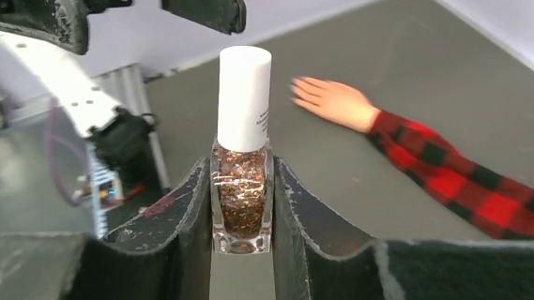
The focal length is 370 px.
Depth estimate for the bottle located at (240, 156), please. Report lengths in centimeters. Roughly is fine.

approximately 12 cm

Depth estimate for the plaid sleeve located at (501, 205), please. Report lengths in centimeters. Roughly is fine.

approximately 50 cm

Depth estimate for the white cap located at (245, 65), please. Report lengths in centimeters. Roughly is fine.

approximately 10 cm

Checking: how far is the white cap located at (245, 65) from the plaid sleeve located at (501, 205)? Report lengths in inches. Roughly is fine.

approximately 21 in

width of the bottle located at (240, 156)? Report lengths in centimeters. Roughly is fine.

approximately 2 cm

